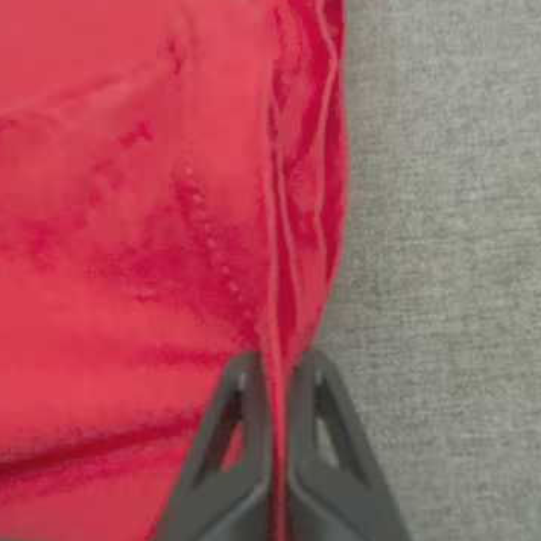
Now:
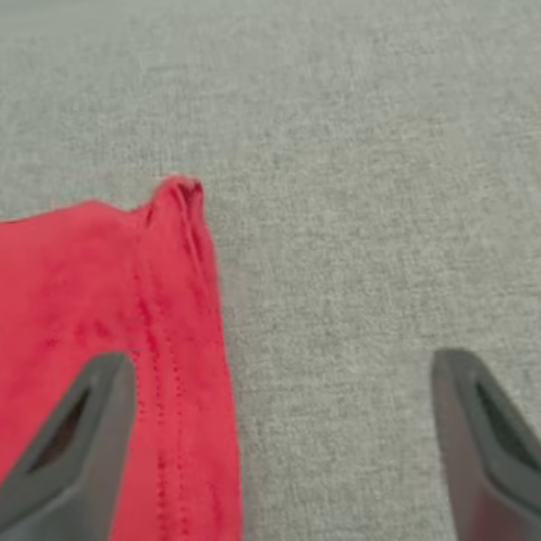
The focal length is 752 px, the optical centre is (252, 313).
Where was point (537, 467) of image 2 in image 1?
on the gripper
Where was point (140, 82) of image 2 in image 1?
out of view
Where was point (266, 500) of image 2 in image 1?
out of view
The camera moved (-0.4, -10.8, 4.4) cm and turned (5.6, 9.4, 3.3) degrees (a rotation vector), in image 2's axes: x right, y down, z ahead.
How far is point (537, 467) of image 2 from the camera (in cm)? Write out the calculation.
In image 1: it moves with the camera, so can't triangulate
Estimated depth: about 8.5 cm
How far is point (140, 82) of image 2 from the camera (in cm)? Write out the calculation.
In image 1: out of view, so can't triangulate
Estimated depth: about 25.7 cm
